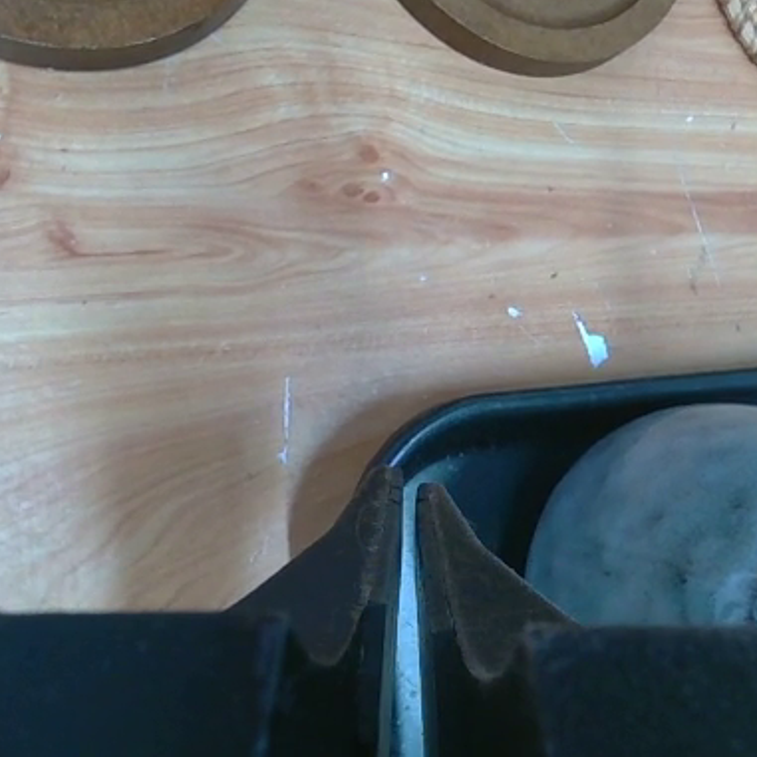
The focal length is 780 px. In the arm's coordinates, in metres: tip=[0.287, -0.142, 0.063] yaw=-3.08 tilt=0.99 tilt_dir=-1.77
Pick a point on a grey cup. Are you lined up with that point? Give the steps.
Grey cup: at (712, 511)
Spot straight below the gripper: (333, 482)
Offset right in the picture ~ 0.058 m
Offset up in the picture ~ -0.002 m
Picture right, in the arm's axes = (cos(yaw), sin(yaw)) = (cos(-3.08), sin(-3.08)) = (-0.998, -0.062)
Picture up, in the arm's axes = (-sin(yaw), cos(yaw)) = (0.062, -0.998)
Move = offset right * picture right + offset up * picture up = 0.058 * (-0.998, -0.062) + (-0.002) * (0.062, -0.998) = (-0.058, -0.002) m
New position = tip + move = (0.287, -0.142) + (-0.058, -0.002) = (0.229, -0.144) m
Length of the move = sqrt((-0.058)**2 + (-0.002)**2) = 0.058 m
Lined up (within 0.02 m)? 0.058 >= 0.02, so no
